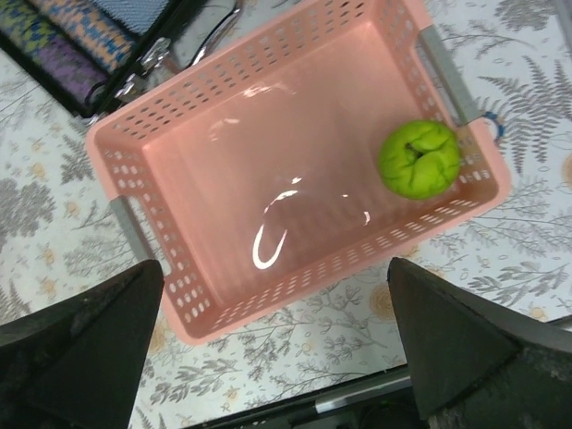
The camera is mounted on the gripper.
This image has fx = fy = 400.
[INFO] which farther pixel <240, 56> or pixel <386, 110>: pixel <386, 110>
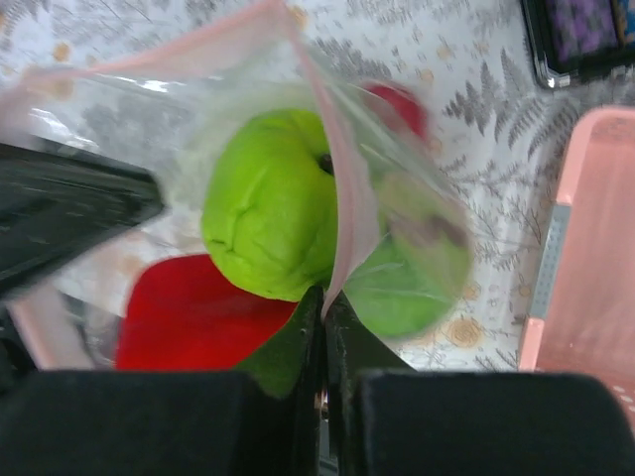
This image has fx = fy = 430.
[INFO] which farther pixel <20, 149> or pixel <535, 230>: pixel <535, 230>
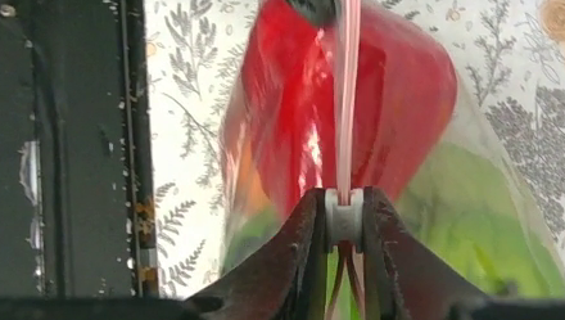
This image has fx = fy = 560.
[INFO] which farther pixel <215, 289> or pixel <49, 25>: pixel <49, 25>
